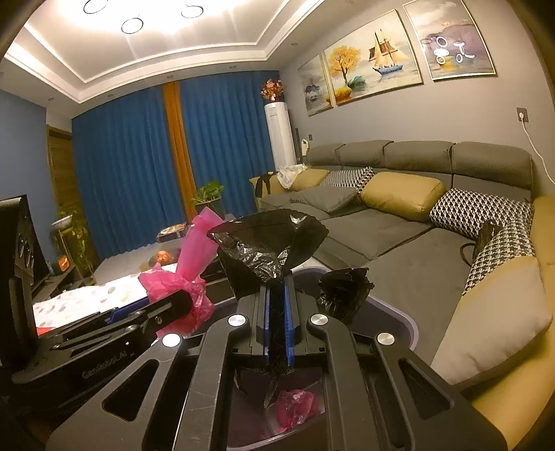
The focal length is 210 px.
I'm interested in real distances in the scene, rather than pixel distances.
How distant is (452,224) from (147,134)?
11.629 ft

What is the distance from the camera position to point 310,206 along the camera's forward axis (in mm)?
1786

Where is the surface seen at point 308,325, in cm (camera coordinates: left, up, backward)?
(-1.3, -4.0, -7.8)

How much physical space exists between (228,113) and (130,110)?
1563mm

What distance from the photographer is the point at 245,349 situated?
0.225ft

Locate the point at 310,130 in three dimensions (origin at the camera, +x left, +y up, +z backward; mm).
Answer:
(-497, 1388, -2870)

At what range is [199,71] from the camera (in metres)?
2.46

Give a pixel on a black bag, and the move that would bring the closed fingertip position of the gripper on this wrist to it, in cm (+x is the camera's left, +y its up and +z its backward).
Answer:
[267,243], offset (0.6, 2.6, -0.3)

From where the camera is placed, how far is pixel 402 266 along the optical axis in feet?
2.48

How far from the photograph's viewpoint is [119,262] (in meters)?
2.37

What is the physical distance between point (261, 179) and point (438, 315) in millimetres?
2487

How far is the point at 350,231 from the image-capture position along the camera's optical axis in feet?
4.01

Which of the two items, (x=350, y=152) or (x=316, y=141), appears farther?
(x=316, y=141)

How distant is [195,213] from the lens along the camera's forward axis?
3021 millimetres

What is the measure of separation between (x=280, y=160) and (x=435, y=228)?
100.87 inches

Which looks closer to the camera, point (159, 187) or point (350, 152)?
point (350, 152)

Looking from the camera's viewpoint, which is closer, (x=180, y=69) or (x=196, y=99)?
(x=180, y=69)

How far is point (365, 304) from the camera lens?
0.754 ft
